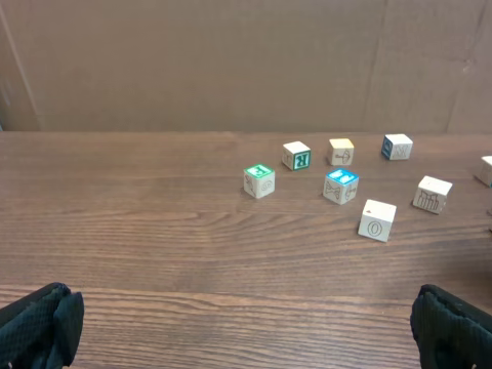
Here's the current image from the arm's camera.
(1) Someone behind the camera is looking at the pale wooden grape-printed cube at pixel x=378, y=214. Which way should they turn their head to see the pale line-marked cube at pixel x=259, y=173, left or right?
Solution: left
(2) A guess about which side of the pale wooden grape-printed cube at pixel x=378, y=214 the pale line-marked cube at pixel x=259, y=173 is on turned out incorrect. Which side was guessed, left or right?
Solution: right
